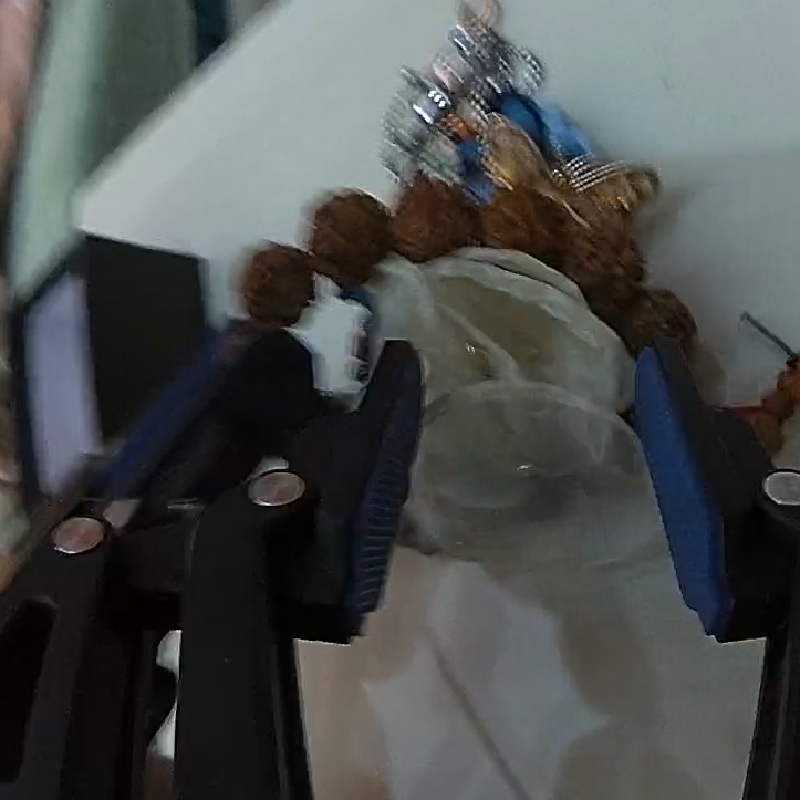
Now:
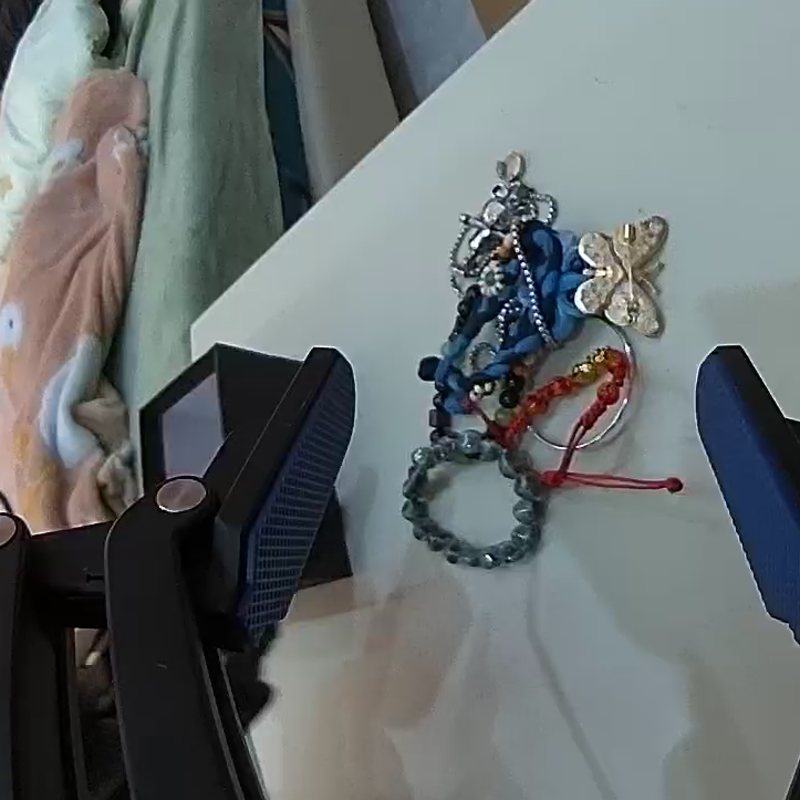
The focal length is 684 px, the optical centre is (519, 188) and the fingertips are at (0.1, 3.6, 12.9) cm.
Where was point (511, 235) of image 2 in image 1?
[473, 104]
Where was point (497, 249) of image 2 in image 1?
[451, 122]
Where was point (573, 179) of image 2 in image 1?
[568, 39]
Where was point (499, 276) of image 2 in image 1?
[453, 159]
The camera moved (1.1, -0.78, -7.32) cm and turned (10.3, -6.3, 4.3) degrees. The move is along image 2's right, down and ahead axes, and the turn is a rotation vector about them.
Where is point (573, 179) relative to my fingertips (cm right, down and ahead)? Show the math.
In image 1: (568, 39)
Lens distortion: small
Corrected for the turn = (568, 39) rotated by (-10.3, 6.3, -4.3) degrees = (636, 157)
Parallax in x = 636 - 573 = 63 px
Pixels from centre = 636 - 519 = 117 px
Depth = (focal length · move right - pixels from centre · move ahead) / parallax = (684 · 1.1 - 117 · (-7.32)) / 63 = (752.4 - (-856.44)) / 63 = 1608.84 / 63 = 25.5 cm
Right of the camera = (x - centre x) · depth / focal length = (573 - 519) · 25.5 / 684 = 2.0 cm
Down from the camera = (y - centre y) · depth / focal length = (179 - 188) · 25.5 / 684 = -0.3 cm
From the fingertips = (right, down, depth) - fingertips = (2.0, -0.3, 25.5) - (0.1, 3.6, 12.9) = (1.9, -3.9, 12.6) cm
Between the fingers? no
